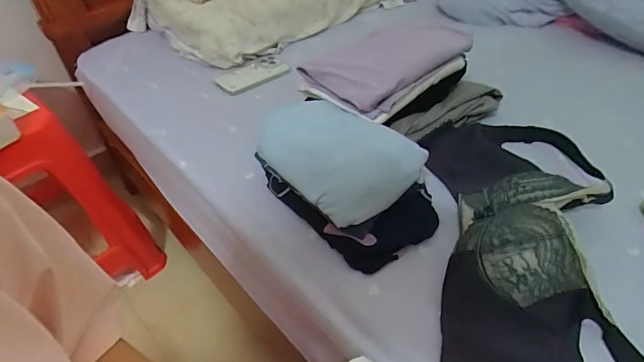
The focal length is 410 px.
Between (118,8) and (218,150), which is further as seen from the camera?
(118,8)

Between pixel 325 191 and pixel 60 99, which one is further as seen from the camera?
pixel 60 99

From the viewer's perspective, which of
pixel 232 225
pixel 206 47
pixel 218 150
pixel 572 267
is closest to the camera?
pixel 572 267

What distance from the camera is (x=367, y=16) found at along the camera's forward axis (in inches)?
40.45

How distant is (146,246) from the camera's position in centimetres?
107.2

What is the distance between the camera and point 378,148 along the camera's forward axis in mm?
487

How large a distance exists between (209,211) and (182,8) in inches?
18.86

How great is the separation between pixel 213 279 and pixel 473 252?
2.236ft

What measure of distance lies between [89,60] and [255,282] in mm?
659

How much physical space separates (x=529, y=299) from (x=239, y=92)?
0.599 metres

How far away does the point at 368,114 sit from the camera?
0.561 m

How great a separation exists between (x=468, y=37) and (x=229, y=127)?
409mm

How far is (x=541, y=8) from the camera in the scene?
0.900 meters

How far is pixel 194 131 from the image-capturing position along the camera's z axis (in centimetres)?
71.7

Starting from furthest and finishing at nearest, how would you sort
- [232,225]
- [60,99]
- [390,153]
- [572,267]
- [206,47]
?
[60,99], [206,47], [232,225], [390,153], [572,267]

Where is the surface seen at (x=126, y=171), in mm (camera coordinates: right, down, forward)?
(-586, -28, 1232)

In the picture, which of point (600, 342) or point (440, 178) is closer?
point (600, 342)

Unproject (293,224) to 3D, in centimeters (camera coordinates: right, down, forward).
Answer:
(-3.9, 6.0, 56.0)

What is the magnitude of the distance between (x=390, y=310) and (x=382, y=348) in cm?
4.1

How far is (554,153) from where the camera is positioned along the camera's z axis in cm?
61.8

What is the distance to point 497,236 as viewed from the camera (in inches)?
17.01

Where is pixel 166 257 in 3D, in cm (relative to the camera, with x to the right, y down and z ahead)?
(-43.1, 21.2, 114.0)

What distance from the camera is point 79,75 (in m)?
0.905
